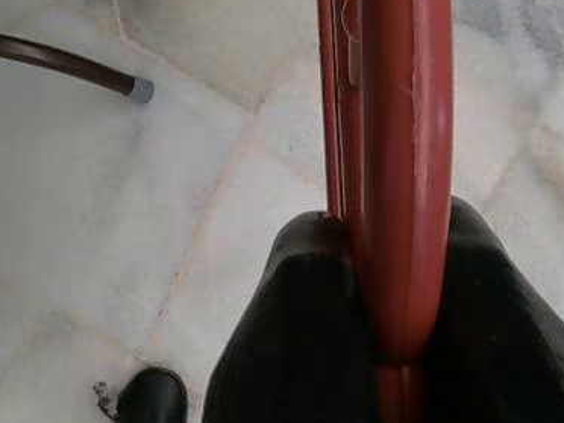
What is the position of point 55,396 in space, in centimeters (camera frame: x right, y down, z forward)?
(-22.9, 18.7, 61.0)

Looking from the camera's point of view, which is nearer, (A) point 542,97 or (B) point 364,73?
(B) point 364,73

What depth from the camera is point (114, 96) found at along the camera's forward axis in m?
0.65

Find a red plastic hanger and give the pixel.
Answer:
[401,44]

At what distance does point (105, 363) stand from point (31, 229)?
0.16 metres

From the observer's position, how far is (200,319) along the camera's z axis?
0.64 meters

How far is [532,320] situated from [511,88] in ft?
2.37

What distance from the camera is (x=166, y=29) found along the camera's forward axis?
0.67m

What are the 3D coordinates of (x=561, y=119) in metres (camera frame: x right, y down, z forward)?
(0.328, -0.109, 0.730)

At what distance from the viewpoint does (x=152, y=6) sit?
66.7cm

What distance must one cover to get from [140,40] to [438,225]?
0.65 meters

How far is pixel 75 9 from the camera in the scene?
2.142 feet

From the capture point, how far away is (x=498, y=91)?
0.72m

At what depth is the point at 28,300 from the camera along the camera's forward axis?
616 mm

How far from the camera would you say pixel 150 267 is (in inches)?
25.08

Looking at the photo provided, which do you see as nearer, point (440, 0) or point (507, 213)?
point (440, 0)

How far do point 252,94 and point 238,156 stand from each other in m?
0.07

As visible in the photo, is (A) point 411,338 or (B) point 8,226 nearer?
(A) point 411,338
